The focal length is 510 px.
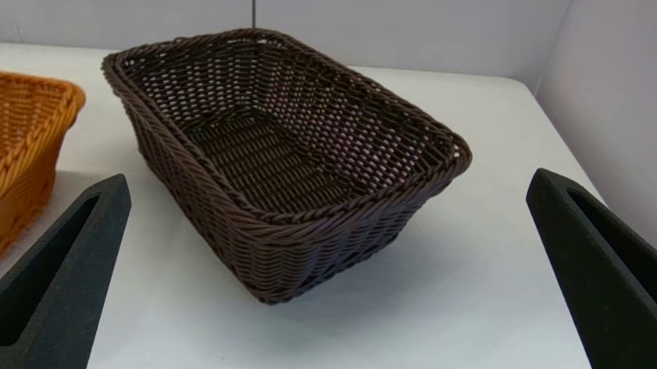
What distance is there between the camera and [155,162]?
0.44 metres

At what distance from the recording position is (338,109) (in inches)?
18.53

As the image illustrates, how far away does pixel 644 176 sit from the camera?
50.5 centimetres

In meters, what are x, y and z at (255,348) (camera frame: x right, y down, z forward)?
(-0.048, 0.107, 0.320)

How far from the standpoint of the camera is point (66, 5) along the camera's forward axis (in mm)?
665

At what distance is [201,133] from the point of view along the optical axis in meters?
0.51

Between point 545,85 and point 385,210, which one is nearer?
point 385,210

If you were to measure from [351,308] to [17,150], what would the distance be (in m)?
0.26

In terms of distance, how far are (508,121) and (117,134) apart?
44.6cm

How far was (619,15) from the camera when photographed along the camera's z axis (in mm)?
572

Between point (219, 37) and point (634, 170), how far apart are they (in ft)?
1.40

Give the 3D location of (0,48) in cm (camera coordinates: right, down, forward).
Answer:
(-46.7, -19.4, 68.2)

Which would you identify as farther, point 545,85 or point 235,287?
point 545,85

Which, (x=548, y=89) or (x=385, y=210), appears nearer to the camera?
(x=385, y=210)

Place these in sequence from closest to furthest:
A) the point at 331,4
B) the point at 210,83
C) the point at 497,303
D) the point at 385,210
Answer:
the point at 385,210, the point at 497,303, the point at 210,83, the point at 331,4

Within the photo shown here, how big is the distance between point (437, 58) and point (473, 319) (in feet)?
1.47

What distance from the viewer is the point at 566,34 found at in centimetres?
67.4

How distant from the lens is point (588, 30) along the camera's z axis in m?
0.63

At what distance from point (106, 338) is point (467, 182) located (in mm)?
350

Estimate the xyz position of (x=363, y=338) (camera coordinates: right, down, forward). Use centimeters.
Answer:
(2.3, 10.3, 33.6)

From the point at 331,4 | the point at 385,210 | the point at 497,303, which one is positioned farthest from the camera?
the point at 331,4

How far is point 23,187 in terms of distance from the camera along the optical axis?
34.3 cm

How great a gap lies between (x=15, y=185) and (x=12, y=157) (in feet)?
0.07
